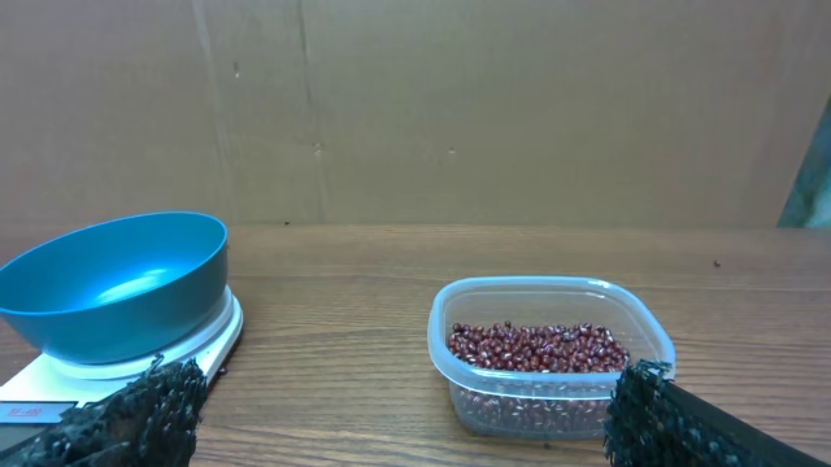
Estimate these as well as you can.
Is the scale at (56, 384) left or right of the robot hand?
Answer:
left
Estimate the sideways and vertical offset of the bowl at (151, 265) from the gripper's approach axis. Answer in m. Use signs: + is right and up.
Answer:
-0.262, -0.134
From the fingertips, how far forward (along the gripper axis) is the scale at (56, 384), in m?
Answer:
0.170
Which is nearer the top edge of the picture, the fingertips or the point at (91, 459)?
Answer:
the fingertips
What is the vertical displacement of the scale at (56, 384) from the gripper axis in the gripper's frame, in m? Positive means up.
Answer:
-0.170
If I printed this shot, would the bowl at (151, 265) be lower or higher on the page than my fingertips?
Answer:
higher
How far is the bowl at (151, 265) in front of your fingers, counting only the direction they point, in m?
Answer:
0.293
